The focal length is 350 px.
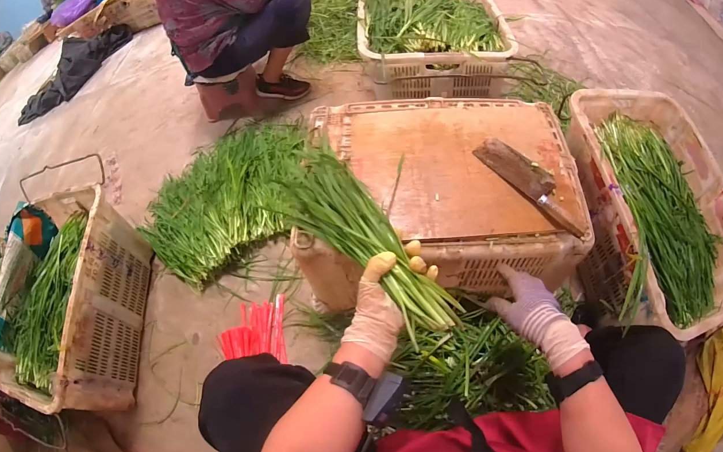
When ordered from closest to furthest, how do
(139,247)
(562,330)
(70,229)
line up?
1. (562,330)
2. (70,229)
3. (139,247)

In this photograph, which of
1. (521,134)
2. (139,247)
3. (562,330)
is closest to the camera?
(562,330)

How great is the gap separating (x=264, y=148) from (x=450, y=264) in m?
0.871

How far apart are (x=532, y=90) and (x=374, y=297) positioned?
4.118ft

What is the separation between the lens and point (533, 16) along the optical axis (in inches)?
69.05

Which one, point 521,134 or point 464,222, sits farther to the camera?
point 521,134

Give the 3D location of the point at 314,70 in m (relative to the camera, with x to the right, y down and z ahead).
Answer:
(-0.204, -0.684, 1.435)

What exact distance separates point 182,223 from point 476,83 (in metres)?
1.038

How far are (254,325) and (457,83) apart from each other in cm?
93.2

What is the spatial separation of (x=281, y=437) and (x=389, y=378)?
15.0 cm

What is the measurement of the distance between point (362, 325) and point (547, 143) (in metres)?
0.555

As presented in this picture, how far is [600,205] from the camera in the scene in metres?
0.721

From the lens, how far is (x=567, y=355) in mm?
365

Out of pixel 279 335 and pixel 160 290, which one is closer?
pixel 279 335

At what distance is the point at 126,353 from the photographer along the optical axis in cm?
85.0

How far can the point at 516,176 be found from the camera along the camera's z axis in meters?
0.632

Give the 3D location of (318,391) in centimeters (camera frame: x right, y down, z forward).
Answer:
(-5.1, 20.3, 39.8)

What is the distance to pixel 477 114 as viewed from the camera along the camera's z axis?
2.364ft

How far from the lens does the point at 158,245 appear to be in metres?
1.082

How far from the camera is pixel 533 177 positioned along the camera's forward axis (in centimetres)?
62.7

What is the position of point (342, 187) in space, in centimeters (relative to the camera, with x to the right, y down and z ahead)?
(-3.1, -6.4, 59.3)

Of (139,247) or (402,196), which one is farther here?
(139,247)

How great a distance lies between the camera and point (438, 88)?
101.6cm
